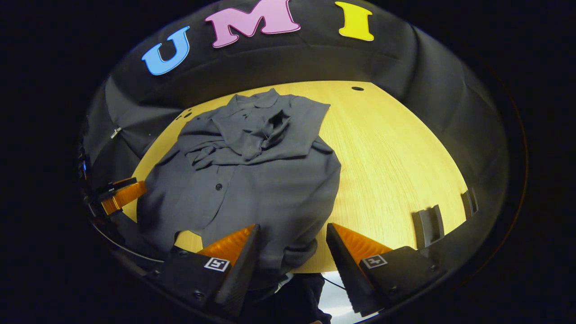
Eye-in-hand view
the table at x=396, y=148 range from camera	232 mm
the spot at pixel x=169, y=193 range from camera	230 mm
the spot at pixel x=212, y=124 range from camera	277 mm
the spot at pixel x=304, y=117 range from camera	338 mm
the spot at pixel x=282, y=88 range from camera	555 mm
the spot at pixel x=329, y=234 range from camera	124 mm
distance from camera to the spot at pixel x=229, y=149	271 mm
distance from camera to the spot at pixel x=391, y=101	367 mm
